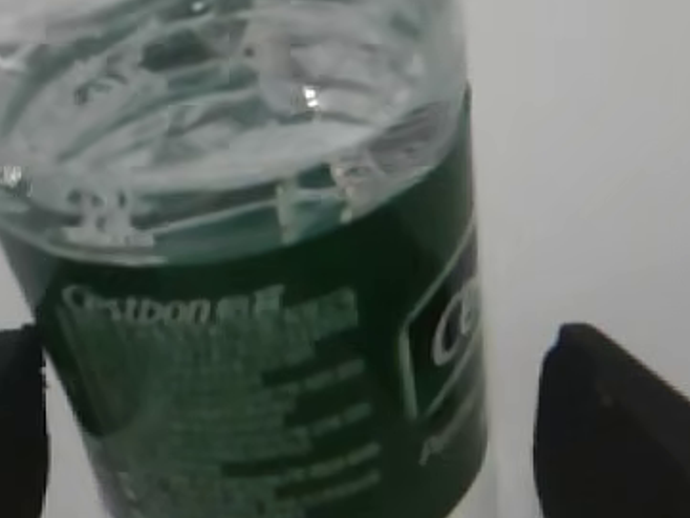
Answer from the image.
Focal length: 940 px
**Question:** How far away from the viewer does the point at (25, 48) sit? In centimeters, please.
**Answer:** 31

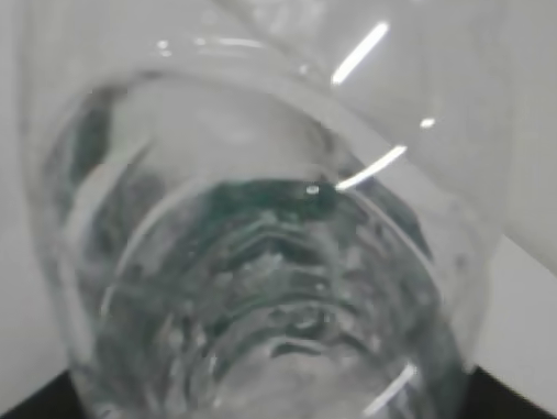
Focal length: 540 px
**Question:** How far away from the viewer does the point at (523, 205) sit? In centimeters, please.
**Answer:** 47

